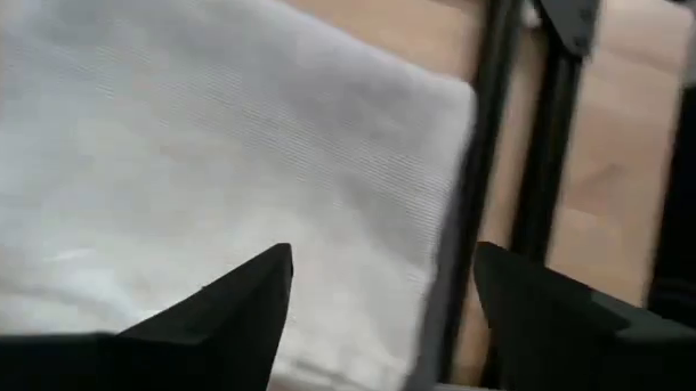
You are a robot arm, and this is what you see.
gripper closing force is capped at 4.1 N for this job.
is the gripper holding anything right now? nothing visible between the fingers
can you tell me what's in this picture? a blurry close-up from a gripper camera shows a pale ribbed cloth next to some black bars, with a tan surface behind them.
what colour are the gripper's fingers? they're black.
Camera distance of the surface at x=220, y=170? Looks like 22.1 centimeters.
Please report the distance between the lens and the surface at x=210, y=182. Its depth is about 21.9 centimeters.
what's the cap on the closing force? 4.1 N
